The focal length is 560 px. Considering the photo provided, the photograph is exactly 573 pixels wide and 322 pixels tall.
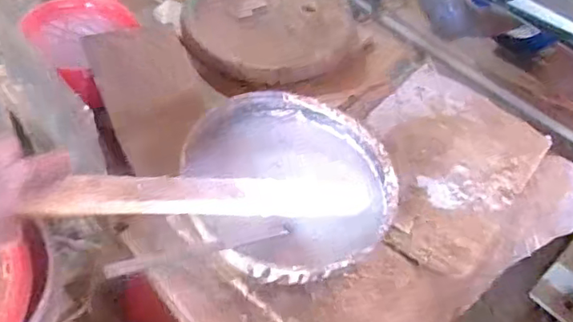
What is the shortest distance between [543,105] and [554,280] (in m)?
0.594

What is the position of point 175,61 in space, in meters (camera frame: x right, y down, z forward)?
(-0.166, -0.148, 0.811)

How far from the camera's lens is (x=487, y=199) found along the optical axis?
83.6 centimetres

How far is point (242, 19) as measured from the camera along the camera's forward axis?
3.245ft

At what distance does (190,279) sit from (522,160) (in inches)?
21.47

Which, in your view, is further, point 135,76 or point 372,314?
point 135,76

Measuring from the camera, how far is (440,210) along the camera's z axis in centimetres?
80.6

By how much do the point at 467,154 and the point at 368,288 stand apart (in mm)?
306

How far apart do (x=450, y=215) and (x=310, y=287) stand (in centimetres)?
23.3

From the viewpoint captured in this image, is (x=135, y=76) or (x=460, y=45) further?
(x=460, y=45)

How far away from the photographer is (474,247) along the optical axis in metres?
0.762

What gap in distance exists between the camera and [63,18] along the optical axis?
837mm

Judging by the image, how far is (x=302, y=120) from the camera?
2.610 feet

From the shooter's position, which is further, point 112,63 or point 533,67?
point 533,67

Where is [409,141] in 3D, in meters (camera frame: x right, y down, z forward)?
(0.183, -0.032, 0.881)

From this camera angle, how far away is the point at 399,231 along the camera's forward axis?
2.499ft

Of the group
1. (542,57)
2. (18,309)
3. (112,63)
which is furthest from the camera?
(542,57)

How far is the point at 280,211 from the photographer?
0.538 m

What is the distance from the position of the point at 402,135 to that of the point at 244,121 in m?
0.256

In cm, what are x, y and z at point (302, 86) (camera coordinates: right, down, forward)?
(2.3, -12.3, 92.6)

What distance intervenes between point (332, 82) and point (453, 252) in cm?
33.4

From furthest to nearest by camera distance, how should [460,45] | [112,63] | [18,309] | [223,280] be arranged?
[460,45], [112,63], [223,280], [18,309]

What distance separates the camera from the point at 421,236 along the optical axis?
2.516 feet
